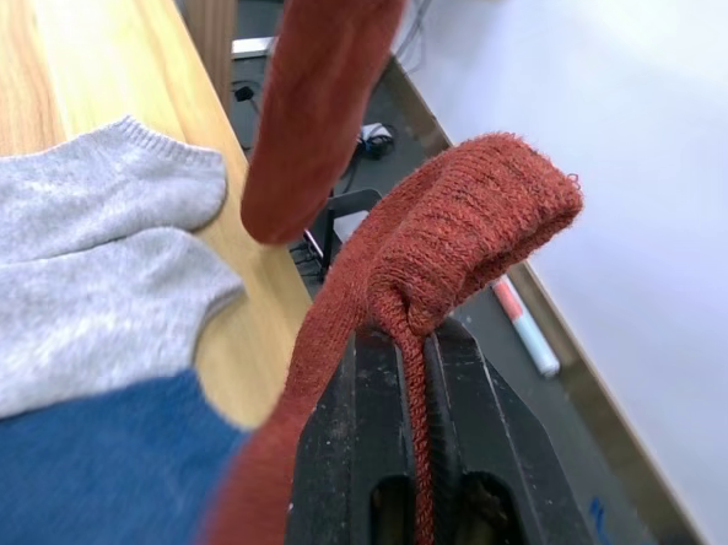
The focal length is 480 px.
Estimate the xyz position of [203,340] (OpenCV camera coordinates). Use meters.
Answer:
(-0.079, 0.034, 0.235)

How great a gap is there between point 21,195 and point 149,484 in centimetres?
16.1

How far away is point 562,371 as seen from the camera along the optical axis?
1.060m

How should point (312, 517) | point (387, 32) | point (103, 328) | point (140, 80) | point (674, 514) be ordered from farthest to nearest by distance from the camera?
point (674, 514) → point (140, 80) → point (103, 328) → point (387, 32) → point (312, 517)

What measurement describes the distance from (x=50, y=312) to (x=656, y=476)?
3.447 feet

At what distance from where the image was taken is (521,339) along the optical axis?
43.36 inches

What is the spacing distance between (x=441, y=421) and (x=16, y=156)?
0.289 metres

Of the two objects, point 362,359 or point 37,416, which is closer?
point 362,359

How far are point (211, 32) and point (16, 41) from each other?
19.0cm

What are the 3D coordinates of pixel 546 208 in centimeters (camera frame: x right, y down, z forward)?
(3.0, -1.1, 7.8)

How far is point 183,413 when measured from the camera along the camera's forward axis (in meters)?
0.204

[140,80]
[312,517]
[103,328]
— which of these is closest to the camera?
[312,517]

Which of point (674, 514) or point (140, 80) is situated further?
point (674, 514)

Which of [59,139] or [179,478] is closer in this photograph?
[179,478]

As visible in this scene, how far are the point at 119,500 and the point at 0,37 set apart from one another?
1.078 ft

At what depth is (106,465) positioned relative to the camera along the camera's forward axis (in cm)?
18.7

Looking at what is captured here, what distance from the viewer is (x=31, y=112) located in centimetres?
29.2

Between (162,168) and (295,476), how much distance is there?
255 millimetres

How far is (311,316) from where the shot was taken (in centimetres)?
12.8

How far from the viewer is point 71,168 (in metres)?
0.262

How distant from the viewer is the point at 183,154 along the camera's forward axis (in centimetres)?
28.5

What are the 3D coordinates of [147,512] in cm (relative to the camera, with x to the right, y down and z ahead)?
(-8.2, 9.1, 17.9)

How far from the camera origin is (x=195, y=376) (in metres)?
0.213
